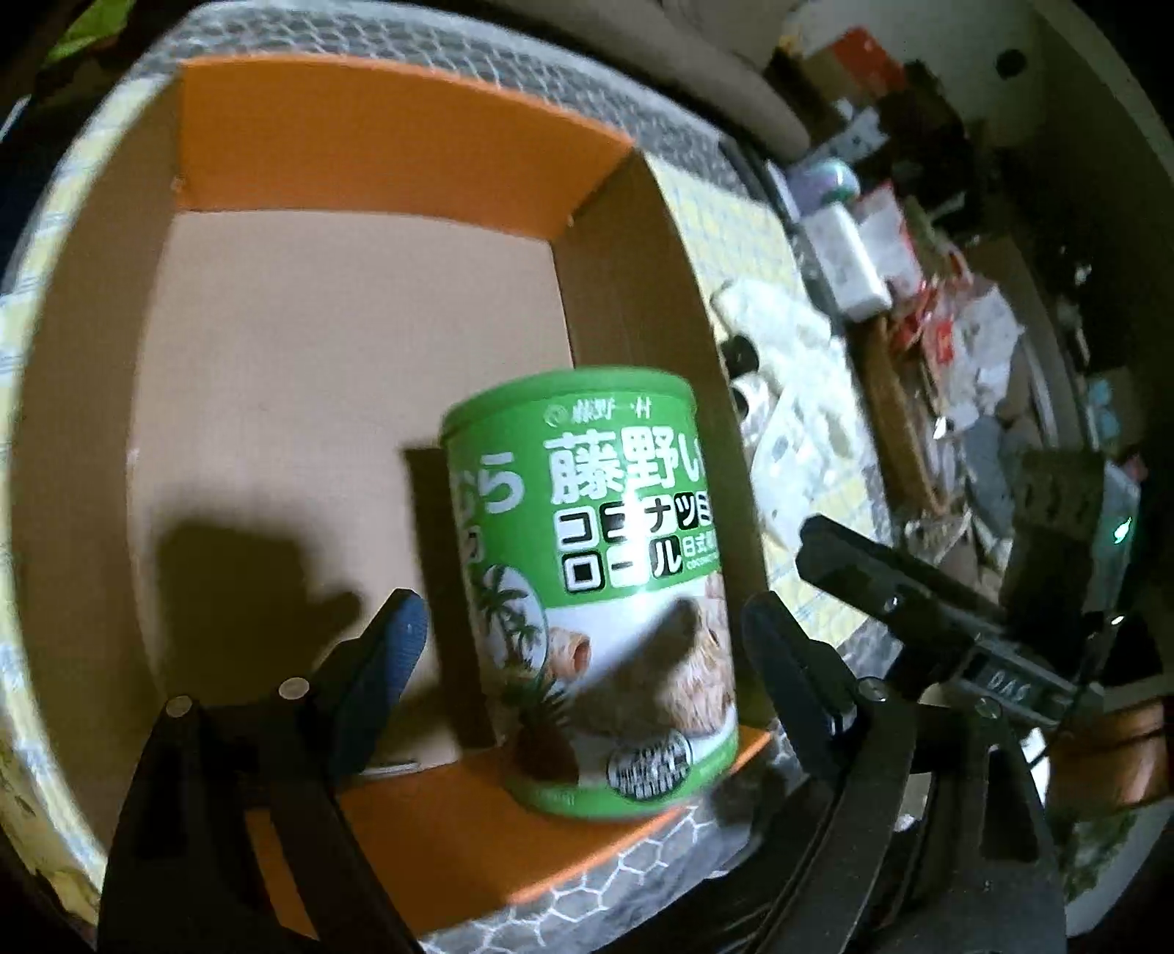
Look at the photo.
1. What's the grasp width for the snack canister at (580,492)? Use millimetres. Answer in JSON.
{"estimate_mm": 83}
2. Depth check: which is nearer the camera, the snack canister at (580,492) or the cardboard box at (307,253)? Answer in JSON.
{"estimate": "snack canister"}
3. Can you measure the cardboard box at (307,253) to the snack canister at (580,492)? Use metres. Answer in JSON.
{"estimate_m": 0.181}
